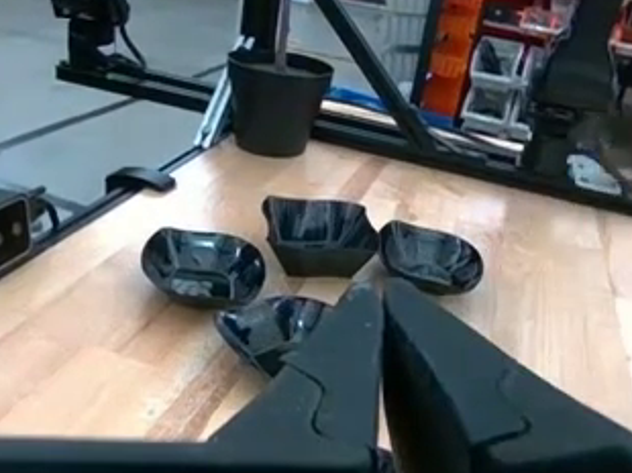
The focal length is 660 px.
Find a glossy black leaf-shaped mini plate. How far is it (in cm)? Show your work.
Location: (204, 268)
Opposite edges: (140, 263), (264, 275)
Size in the image = √((264 − 140)² + (275 − 263)²) = 125 px
Physical size ≈ 8.5 cm
Depth = focal length × physical size ÷ size in the image = 660 × 8.5 ÷ 125 = 44.9 cm
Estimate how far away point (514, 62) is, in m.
2.881
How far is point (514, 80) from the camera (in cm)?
288.0
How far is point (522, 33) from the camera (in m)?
2.828
